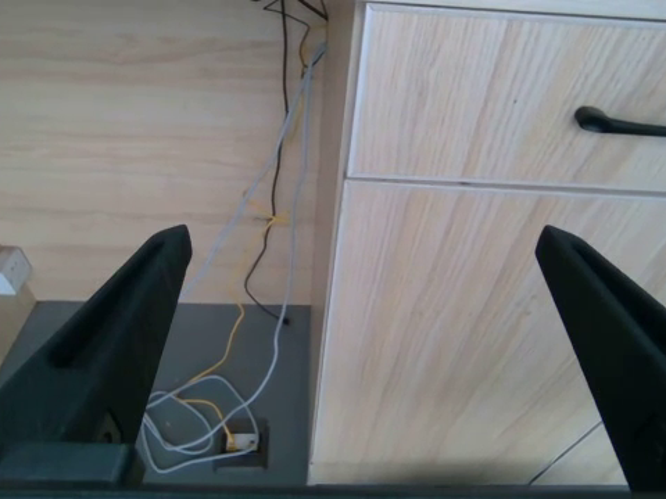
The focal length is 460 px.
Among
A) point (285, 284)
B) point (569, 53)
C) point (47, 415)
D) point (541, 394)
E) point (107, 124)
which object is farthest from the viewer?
point (285, 284)

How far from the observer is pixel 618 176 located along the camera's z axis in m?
0.38

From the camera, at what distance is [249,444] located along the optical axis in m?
0.98

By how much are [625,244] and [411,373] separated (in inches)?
11.05

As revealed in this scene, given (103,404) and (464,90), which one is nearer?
(103,404)

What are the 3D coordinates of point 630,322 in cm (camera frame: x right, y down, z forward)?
(6.1, 1.5, 9.6)

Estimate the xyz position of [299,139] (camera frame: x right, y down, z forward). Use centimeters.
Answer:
(-6.5, -19.6, 86.0)

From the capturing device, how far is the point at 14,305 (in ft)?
3.59

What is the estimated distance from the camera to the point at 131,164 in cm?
90.7

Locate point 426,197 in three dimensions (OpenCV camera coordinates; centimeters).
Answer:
(7.3, -3.9, 37.7)

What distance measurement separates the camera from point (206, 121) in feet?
2.76

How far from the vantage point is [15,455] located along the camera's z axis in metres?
0.07

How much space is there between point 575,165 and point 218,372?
919 mm

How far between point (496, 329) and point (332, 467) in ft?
1.42

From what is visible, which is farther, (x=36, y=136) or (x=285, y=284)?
(x=285, y=284)

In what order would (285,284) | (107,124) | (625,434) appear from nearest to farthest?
(625,434) → (107,124) → (285,284)

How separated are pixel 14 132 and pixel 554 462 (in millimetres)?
1140

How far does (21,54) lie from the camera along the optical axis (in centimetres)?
76.2

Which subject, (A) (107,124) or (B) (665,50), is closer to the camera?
(B) (665,50)

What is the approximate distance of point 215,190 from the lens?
0.95m

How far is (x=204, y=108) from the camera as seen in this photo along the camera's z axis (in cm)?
82.3

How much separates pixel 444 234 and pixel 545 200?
86 millimetres

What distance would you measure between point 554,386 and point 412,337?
24.9 cm
